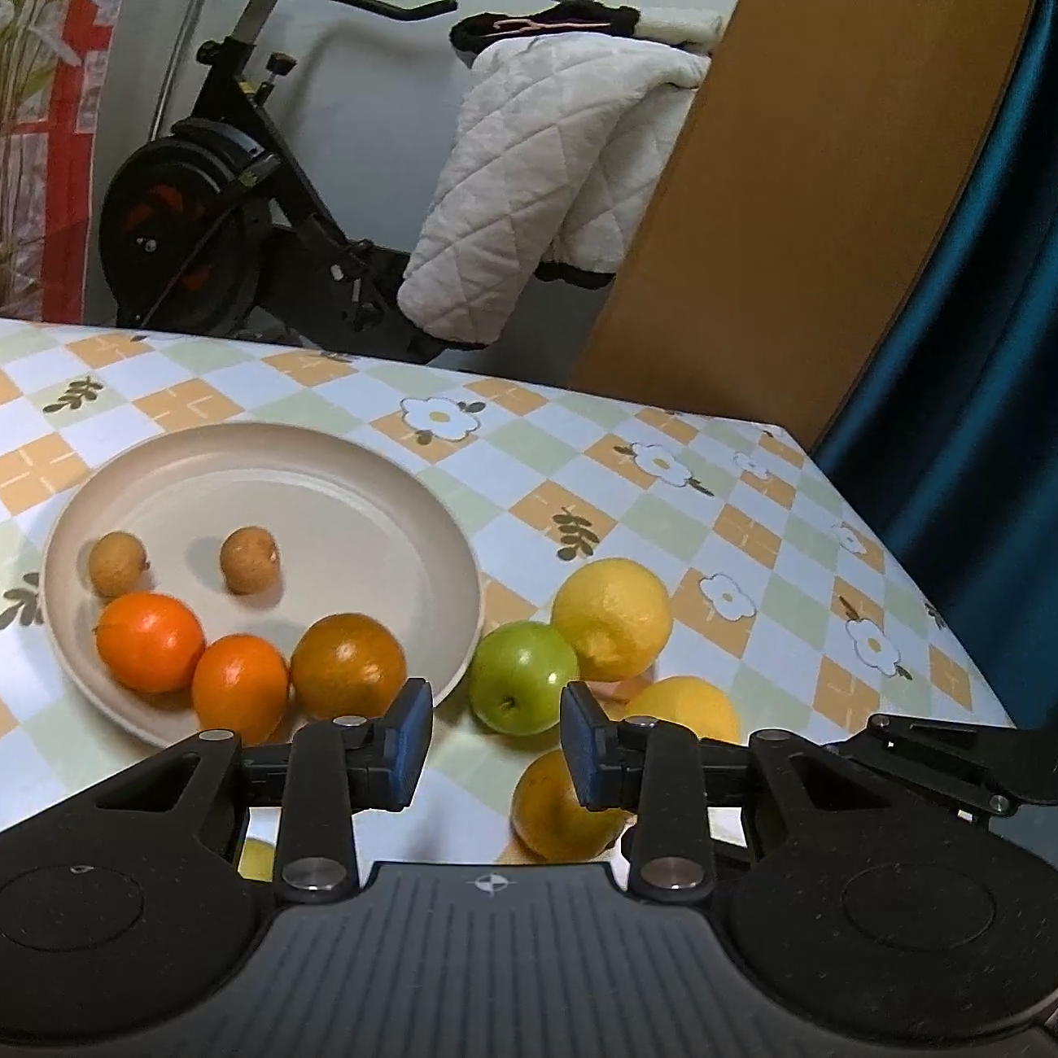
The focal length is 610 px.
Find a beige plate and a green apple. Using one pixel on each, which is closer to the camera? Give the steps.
Beige plate: at (365, 538), depth ≈ 30.2 cm
Green apple: at (522, 666), depth ≈ 23.3 cm
Compare the depths: 23.3 < 30.2
Closer: green apple
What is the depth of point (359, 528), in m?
0.305
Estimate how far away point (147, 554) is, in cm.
23.5
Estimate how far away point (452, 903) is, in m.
0.052
